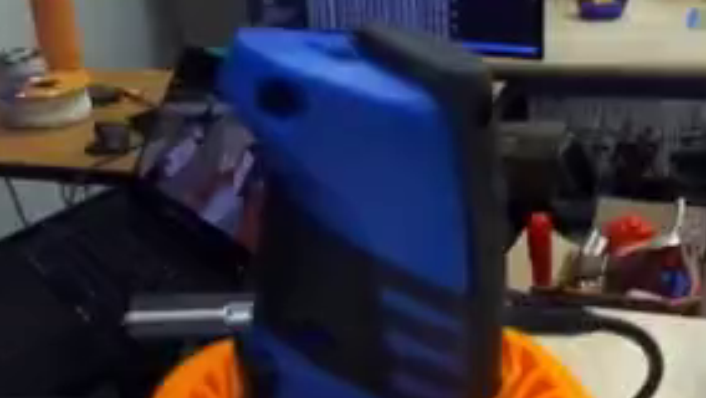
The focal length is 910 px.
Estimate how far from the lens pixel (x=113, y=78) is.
2.173 meters

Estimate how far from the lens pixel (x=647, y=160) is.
2.925 meters

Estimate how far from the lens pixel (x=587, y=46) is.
2.218 meters

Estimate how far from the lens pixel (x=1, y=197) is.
2.899 meters

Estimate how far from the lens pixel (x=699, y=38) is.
2.240 meters

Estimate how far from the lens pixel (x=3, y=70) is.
1.955 meters

